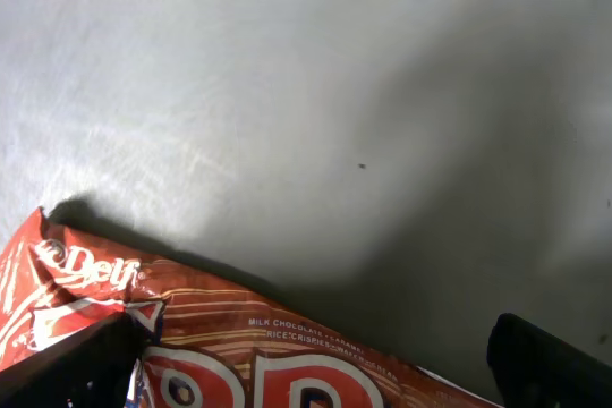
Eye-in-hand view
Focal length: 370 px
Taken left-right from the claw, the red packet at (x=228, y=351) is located 2.0 cm to the left.
